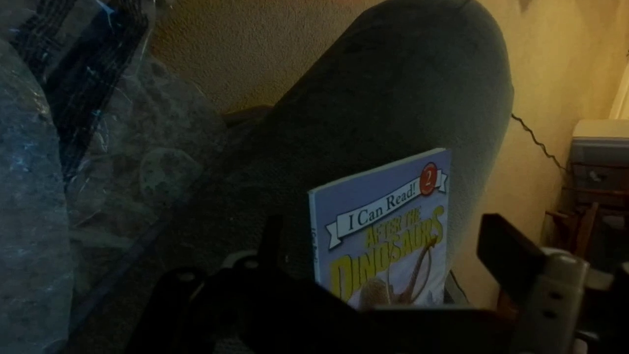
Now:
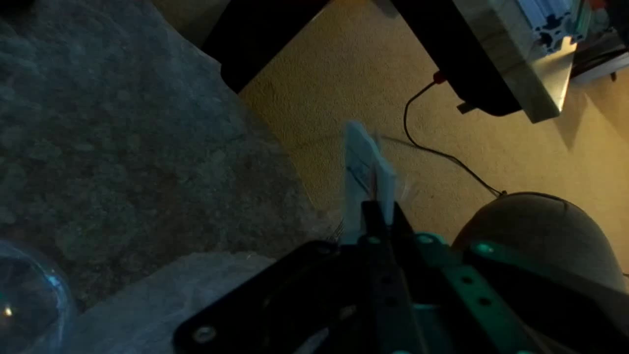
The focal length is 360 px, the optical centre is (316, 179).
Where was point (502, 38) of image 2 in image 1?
out of view
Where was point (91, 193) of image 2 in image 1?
out of view
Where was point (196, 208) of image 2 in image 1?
out of view
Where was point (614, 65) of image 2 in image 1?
out of view
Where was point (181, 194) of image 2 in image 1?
out of view
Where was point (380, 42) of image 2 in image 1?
out of view
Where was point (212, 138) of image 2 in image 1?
out of view
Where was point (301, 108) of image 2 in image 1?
out of view
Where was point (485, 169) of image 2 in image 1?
hidden
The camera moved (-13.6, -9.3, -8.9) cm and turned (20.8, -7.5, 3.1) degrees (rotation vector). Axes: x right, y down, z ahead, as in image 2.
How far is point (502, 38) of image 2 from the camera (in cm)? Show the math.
In image 1: out of view, so can't triangulate
Depth by eye ≈ 37.7 cm
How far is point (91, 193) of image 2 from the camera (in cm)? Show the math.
In image 1: out of view, so can't triangulate
Depth by eye ≈ 26.2 cm
